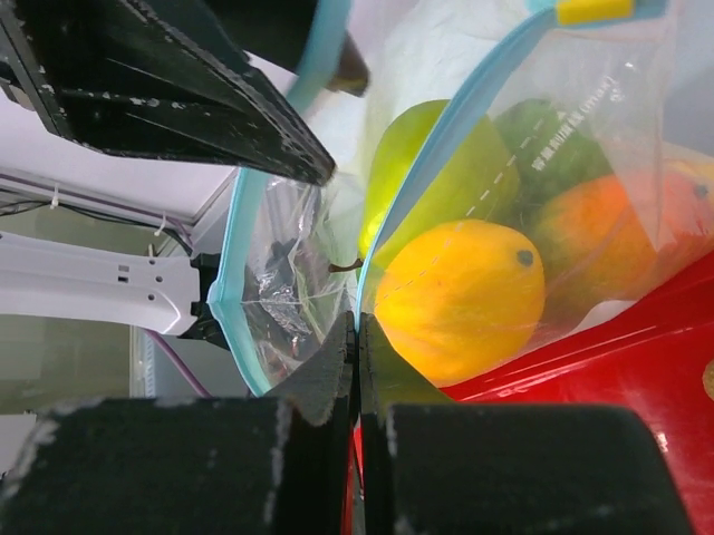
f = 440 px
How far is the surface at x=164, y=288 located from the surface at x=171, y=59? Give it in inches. 12.2 inches
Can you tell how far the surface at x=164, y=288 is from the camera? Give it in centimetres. 38.9 centimetres
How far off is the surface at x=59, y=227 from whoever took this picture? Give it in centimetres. 71.1 centimetres
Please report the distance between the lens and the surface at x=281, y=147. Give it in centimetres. 13.5 centimetres
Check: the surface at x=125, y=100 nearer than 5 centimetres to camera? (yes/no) No
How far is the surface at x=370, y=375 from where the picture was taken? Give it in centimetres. 8.9 centimetres
